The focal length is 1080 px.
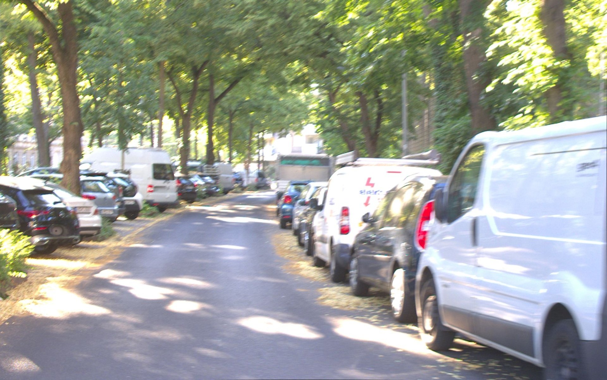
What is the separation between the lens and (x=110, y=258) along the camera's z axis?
21.9 metres

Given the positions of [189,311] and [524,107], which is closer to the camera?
[189,311]

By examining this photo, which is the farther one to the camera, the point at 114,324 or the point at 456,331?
the point at 114,324

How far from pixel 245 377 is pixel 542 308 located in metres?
2.57

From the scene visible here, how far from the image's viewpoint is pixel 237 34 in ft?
147

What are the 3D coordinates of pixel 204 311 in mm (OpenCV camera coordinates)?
(-1175, 1497, 13055)

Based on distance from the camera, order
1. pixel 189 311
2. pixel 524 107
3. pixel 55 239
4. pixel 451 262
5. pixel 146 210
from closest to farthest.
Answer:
pixel 451 262, pixel 189 311, pixel 55 239, pixel 524 107, pixel 146 210

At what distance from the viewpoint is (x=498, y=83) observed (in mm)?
24824

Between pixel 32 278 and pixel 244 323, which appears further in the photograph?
pixel 32 278

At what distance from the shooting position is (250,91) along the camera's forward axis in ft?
234

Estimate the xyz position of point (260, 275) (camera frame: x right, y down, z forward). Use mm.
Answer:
(-674, 1466, 17831)

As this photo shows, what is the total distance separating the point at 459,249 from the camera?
9181 mm

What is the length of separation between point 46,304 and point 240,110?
64.7 meters

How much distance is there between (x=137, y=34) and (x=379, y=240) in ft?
114

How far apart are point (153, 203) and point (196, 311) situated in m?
23.2

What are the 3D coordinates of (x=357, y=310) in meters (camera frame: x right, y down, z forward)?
(0.69, 1.51, 13.30)

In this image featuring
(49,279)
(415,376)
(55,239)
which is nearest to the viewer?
(415,376)

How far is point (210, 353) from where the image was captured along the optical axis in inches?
388

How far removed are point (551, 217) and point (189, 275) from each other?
37.3ft

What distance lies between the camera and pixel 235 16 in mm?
45831

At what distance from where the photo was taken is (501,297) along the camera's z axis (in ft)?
26.3

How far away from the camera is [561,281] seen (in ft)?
22.9

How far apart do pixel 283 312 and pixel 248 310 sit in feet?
1.41
